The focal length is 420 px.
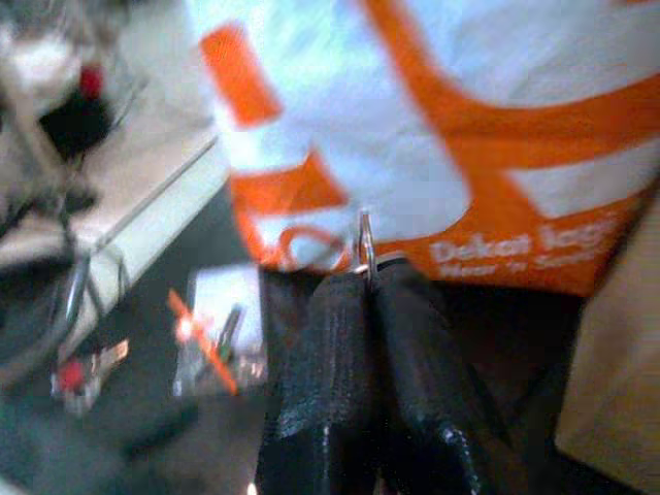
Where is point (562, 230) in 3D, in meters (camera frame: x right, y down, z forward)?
(0.131, -0.007, 0.232)

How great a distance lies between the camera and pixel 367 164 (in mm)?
233

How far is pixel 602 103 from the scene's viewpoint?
0.617 ft

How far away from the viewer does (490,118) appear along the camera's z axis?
0.650 ft

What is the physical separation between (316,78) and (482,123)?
0.09 meters

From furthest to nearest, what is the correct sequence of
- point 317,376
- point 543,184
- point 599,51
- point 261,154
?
point 261,154
point 543,184
point 599,51
point 317,376

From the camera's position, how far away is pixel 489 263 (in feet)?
0.85

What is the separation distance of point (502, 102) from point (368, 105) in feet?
0.21

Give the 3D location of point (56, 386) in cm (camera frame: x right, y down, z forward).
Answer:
(-20.3, 10.6, 30.8)

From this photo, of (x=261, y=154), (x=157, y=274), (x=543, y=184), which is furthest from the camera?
(x=157, y=274)

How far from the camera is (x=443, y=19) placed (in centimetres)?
17.8

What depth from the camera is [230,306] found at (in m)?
0.32

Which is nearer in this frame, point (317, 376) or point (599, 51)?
point (317, 376)

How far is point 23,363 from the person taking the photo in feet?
1.09

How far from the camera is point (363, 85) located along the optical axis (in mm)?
206

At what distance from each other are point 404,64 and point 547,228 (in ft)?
0.40

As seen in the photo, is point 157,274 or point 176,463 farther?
point 157,274

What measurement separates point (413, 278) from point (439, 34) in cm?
14.1

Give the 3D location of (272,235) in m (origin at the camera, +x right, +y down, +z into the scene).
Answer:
(-0.041, -0.006, 0.302)

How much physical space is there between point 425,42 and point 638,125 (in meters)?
0.11

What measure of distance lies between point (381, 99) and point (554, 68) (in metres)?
0.08

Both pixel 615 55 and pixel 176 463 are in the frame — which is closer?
pixel 615 55

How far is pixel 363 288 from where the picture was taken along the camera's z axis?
3.42 inches
